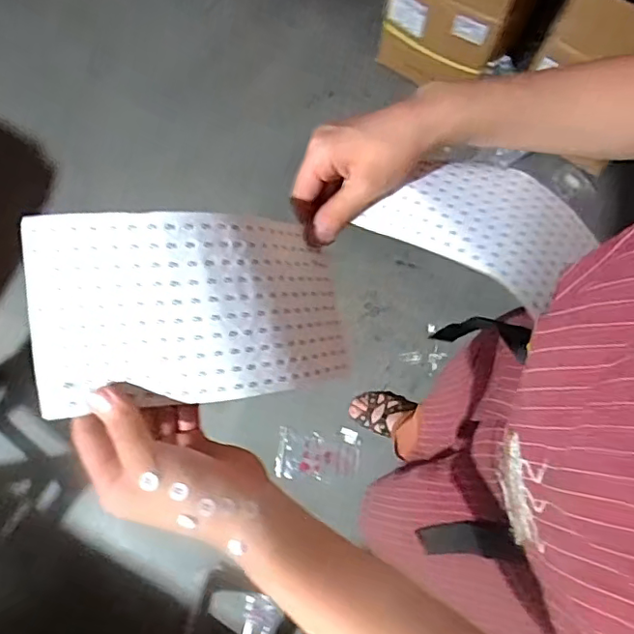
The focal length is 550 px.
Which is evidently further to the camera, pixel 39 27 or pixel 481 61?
pixel 39 27

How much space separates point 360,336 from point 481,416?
86.2 cm

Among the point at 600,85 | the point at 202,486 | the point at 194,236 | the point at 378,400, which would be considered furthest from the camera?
the point at 378,400

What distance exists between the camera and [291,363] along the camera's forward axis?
399 millimetres

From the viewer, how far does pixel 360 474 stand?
1.347 m

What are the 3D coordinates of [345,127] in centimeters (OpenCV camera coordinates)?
(2.1, -14.2, 41.4)

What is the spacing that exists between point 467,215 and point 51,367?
1.033ft

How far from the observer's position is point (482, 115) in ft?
1.340

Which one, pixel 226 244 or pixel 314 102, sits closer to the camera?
pixel 226 244

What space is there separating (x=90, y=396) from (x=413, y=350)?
3.704 ft

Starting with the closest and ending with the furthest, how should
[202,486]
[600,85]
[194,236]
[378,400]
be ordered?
[202,486] < [194,236] < [600,85] < [378,400]

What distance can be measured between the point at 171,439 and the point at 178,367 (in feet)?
0.166

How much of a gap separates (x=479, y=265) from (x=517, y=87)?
136 millimetres

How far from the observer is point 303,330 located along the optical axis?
1.355 ft

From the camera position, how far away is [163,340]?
0.354 metres

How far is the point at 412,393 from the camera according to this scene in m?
1.367

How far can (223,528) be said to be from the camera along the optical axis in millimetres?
320

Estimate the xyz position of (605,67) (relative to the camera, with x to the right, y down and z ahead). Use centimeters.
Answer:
(22.1, -19.1, 42.2)

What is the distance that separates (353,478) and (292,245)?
1.032 m

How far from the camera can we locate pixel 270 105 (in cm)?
168.8

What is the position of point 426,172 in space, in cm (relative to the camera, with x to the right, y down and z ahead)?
(9.0, -11.9, 45.2)

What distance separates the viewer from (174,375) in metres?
0.358
